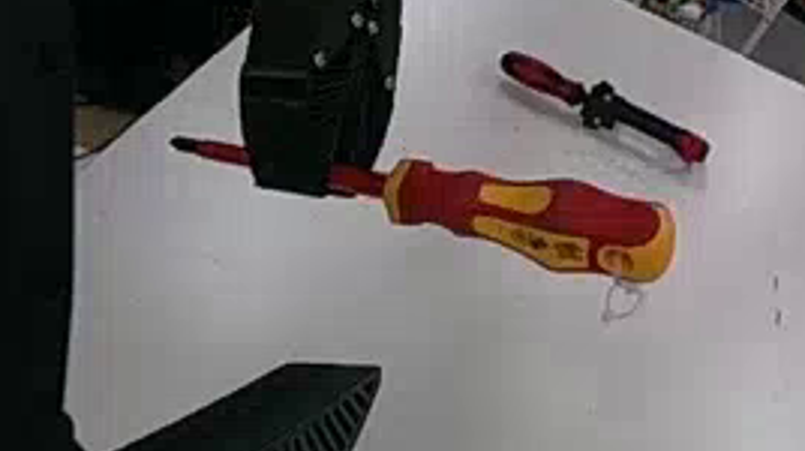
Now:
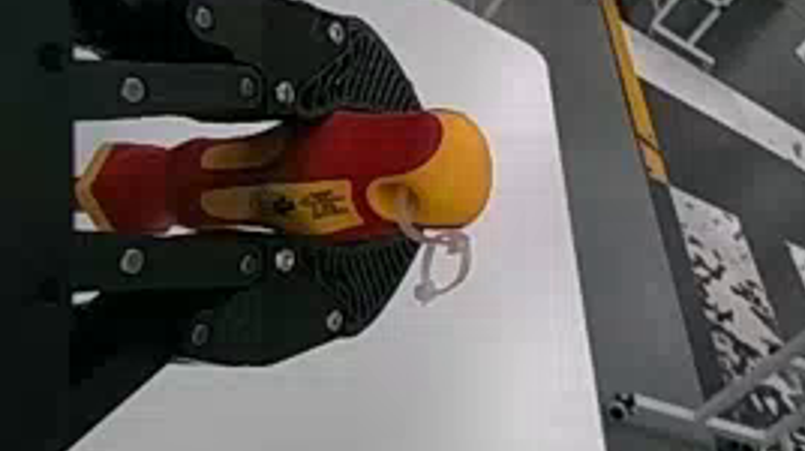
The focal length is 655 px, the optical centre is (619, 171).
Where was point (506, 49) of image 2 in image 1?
[785, 94]
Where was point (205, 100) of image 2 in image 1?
moved
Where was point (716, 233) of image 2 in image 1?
out of view
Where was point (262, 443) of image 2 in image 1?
out of view
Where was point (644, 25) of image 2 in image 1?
out of view
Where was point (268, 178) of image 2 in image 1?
moved
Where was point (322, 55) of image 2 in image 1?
moved
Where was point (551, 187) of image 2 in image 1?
out of view
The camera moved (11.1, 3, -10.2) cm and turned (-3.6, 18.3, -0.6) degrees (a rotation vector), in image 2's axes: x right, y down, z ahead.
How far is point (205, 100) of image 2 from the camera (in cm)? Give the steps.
Match in image 1: it moved, so can't triangulate
Depth ≈ 12.4 cm
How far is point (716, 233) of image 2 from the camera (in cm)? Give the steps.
Match in image 1: out of view, so can't triangulate
Depth ≈ 262.9 cm
